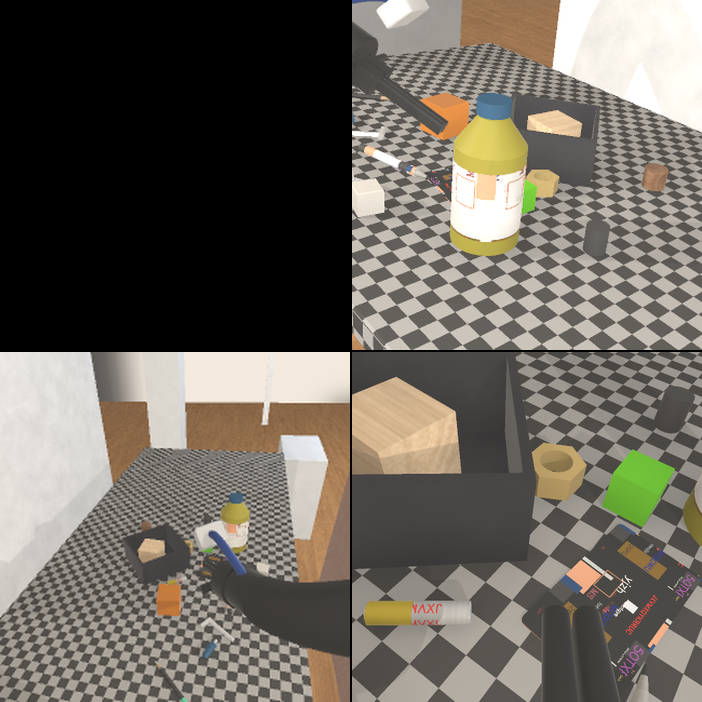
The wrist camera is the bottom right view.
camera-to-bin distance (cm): 14.4
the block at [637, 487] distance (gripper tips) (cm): 10.5
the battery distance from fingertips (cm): 7.3
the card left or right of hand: right
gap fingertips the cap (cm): 20.8
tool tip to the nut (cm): 13.6
